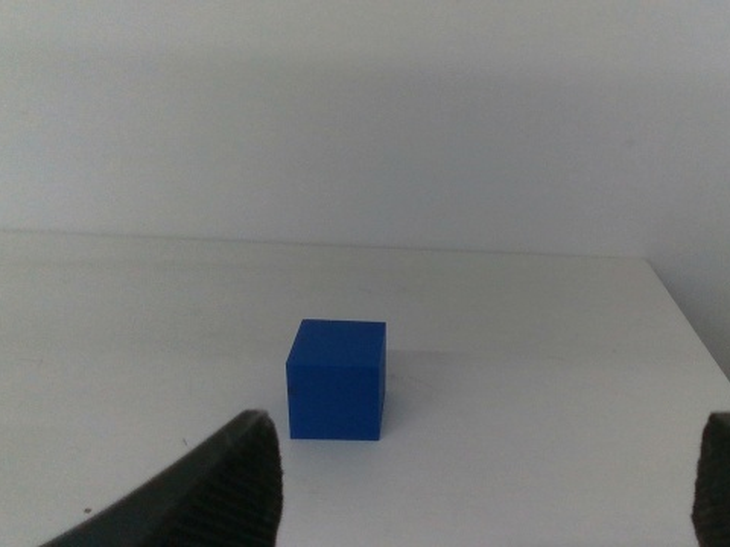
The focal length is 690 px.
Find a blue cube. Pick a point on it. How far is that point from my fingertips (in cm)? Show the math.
Where the fingertips would meet: at (488, 462), depth ≈ 11.9 cm
Blue cube: at (338, 380), depth ≈ 37.4 cm
Ahead = object depth - fingertip depth = 37.4 - 11.9 = 25.5 cm
Right of the fingertips ≈ -6.6 cm
Down from the fingertips ≈ 2.4 cm
Straight-line distance = sqrt(ahead^2 + right^2 + down^2) = sqrt(25.5^2 + (-6.6)^2 + 2.4^2) = 26.4 cm
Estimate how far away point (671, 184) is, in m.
0.642
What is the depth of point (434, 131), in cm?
61.9
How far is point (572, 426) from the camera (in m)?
0.416
